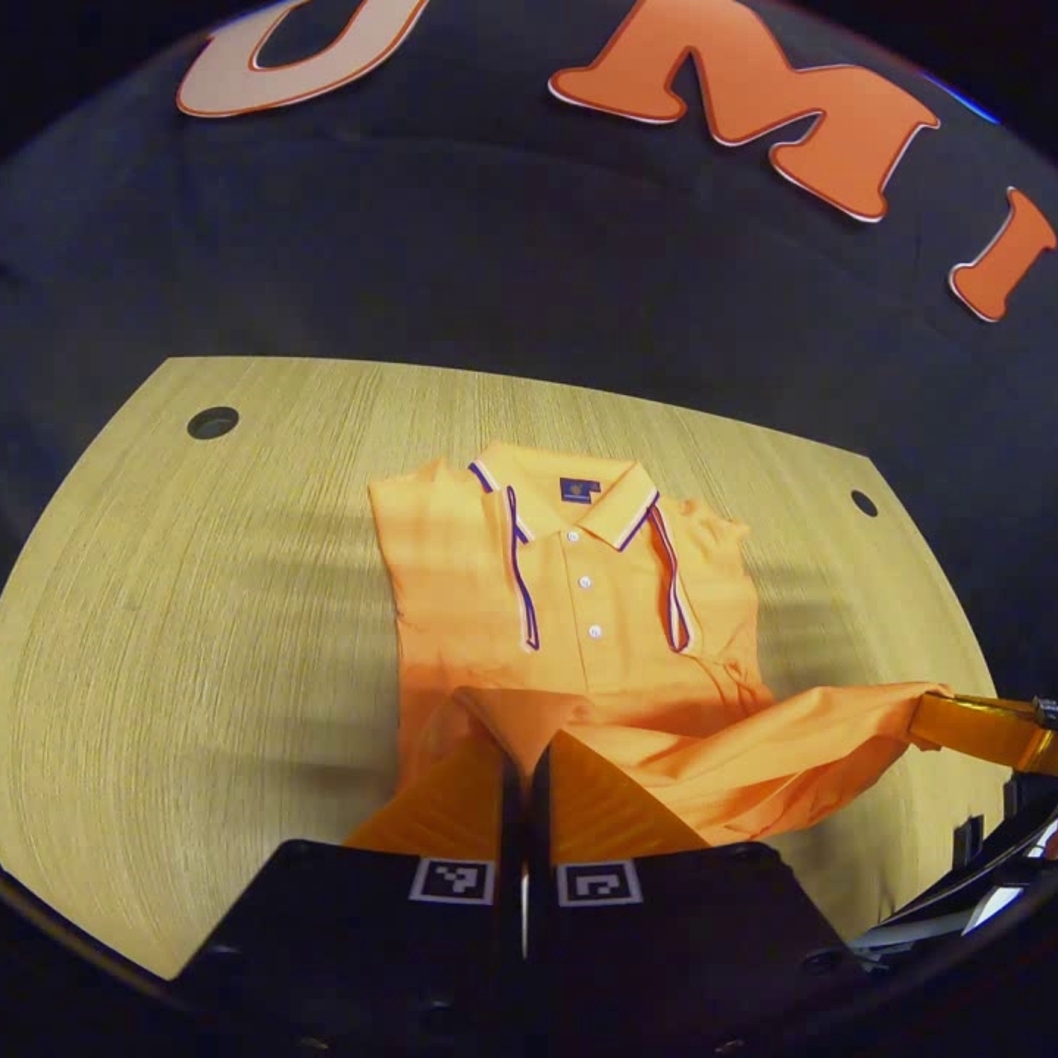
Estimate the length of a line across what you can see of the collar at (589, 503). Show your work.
Actual size ≈ 15.4 cm
Endpoints: (485, 488), (648, 512)
Apparent size = √((648 − 485)² + (512 − 488)²) = 165 px
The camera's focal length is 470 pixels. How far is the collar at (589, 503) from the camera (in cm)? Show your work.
Distance from the camera = focal length × actual size / apparent size = 470 × 15.4 / 165 = 43.9 cm
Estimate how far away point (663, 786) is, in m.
0.169
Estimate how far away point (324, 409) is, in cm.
46.5
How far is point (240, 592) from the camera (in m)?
0.300
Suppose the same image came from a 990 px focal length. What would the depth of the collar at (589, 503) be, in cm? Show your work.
Distance from the camera = focal length × actual size / apparent size = 990 × 15.4 / 165 = 92.4 cm
